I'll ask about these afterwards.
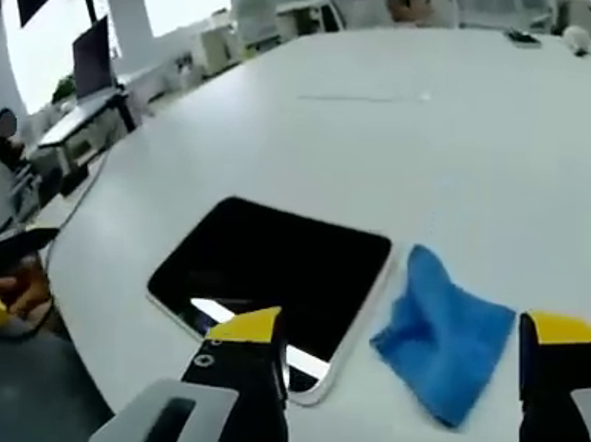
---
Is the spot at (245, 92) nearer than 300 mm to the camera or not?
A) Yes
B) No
B) No
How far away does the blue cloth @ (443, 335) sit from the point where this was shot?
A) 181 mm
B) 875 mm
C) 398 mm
A) 181 mm
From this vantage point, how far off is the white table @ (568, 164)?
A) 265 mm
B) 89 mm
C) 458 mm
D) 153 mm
A) 265 mm
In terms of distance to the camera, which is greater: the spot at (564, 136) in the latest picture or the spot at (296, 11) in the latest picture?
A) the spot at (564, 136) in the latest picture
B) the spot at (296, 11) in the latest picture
B) the spot at (296, 11) in the latest picture
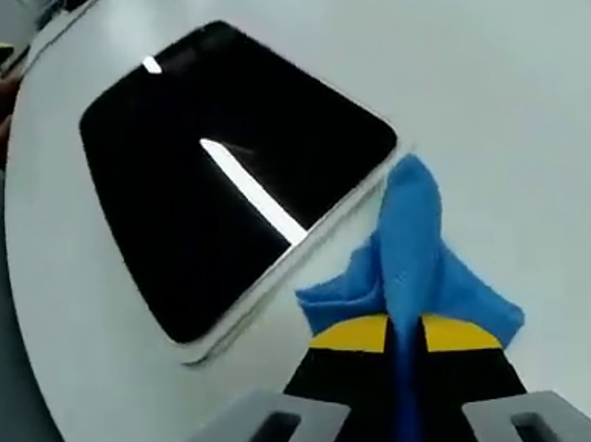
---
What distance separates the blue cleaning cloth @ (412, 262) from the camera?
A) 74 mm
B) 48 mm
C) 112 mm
C) 112 mm
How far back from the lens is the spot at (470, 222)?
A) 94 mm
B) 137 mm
B) 137 mm
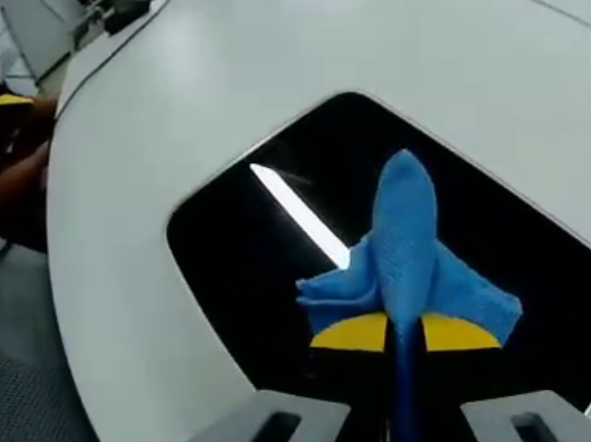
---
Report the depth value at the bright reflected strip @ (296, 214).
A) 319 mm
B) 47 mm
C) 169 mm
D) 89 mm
C) 169 mm
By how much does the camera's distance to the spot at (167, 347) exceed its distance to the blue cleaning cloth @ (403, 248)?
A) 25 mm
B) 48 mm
B) 48 mm
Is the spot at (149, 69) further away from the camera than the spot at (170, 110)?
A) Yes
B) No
A) Yes
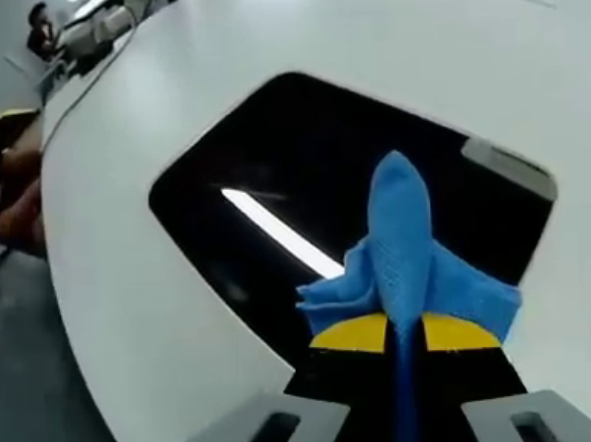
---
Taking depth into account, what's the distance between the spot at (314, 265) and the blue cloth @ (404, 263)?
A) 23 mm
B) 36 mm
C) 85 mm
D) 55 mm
D) 55 mm
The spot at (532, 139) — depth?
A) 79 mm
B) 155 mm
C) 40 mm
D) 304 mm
B) 155 mm
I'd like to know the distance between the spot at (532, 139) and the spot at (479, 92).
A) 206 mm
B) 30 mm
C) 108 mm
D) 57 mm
D) 57 mm
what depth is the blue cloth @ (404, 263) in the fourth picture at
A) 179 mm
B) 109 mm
B) 109 mm
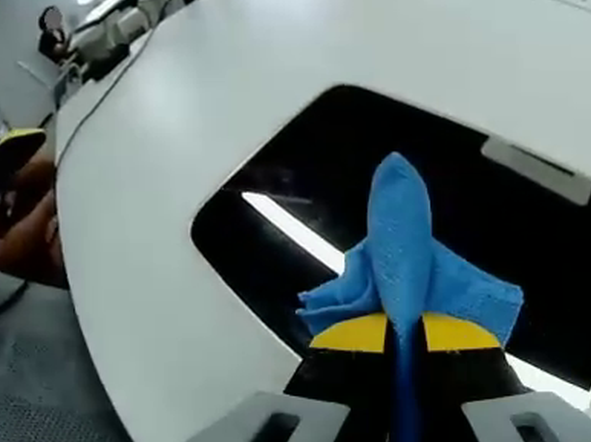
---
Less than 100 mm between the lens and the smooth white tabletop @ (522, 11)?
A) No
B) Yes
A) No
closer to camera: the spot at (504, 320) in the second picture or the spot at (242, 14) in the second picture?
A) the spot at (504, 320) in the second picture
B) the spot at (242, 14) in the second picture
A) the spot at (504, 320) in the second picture
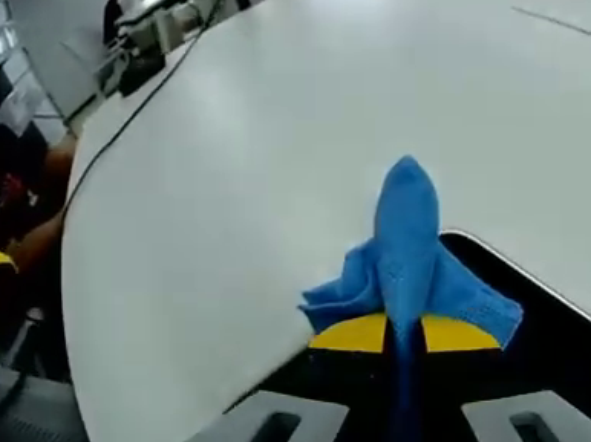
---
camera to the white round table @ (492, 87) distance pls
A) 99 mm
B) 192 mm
B) 192 mm
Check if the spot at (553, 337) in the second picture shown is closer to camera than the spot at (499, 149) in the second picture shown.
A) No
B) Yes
B) Yes
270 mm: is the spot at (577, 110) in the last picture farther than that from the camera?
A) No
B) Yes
A) No
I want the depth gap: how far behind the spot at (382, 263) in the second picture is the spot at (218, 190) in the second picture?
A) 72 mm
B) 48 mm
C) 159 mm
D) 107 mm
B) 48 mm
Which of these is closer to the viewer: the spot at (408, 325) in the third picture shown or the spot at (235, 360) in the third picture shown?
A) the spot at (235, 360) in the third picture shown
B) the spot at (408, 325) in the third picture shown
B) the spot at (408, 325) in the third picture shown
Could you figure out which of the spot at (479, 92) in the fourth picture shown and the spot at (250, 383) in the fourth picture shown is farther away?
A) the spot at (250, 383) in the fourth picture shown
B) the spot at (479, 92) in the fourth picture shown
B) the spot at (479, 92) in the fourth picture shown
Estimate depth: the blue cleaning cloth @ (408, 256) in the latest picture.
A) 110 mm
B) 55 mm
A) 110 mm
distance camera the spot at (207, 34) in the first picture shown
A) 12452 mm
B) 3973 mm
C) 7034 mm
B) 3973 mm
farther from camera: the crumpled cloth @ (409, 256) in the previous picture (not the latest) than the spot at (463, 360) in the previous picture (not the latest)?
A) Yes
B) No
A) Yes
